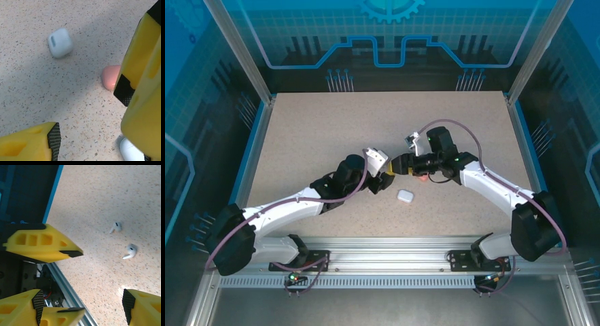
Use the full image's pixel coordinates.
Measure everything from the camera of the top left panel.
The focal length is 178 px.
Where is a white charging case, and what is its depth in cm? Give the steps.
Location: (60, 43)
Endpoints: (49, 48), (70, 38)
Span in pixels = √((70 - 49)² + (48 - 38)²) = 23 px
Real span ≈ 4.6 cm
Distance = focal length × real span / span in pixels = 178 × 4.6 / 23 = 35.6 cm
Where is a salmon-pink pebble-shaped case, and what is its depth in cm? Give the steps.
Location: (111, 77)
Endpoints: (105, 88), (112, 65)
Span in pixels = √((112 - 105)² + (88 - 65)²) = 24 px
Real span ≈ 4.1 cm
Distance = focal length × real span / span in pixels = 178 × 4.1 / 24 = 30.4 cm
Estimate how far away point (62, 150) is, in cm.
24.1
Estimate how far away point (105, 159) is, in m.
0.236
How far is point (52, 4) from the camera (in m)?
0.433
